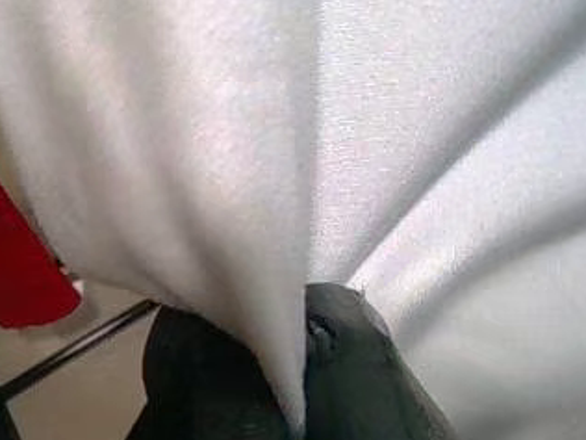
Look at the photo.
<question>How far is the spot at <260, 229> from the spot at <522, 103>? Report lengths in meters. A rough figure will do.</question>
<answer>0.06 m</answer>
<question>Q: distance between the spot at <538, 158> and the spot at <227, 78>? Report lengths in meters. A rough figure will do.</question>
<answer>0.06 m</answer>
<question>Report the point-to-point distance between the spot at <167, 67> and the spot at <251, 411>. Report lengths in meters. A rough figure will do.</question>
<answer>0.03 m</answer>
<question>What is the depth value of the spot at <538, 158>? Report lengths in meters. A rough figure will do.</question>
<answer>0.11 m</answer>
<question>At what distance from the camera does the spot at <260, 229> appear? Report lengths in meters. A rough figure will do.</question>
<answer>0.06 m</answer>
